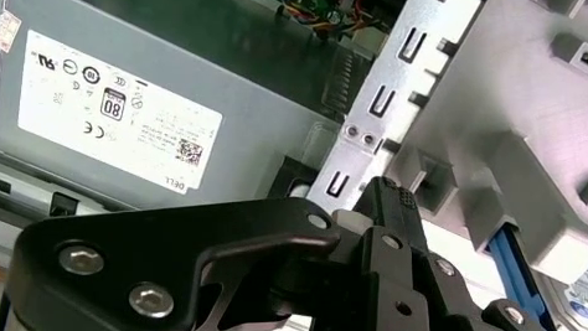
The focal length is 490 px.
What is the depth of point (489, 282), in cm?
43.3
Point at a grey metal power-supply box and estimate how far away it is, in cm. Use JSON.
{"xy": [140, 86], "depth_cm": 19.3}
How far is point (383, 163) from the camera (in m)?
0.376
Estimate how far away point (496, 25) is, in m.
0.317
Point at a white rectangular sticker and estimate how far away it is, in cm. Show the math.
Pixel: (93, 108)
Edge pixels: (22, 77), (207, 158)
Apparent span = sqrt((207 - 22)^2 + (158 - 77)^2) = 202 px
True span ≈ 7.7 cm
Depth = focal length * true span / apparent span = 490 * 7.7 / 202 = 18.7 cm
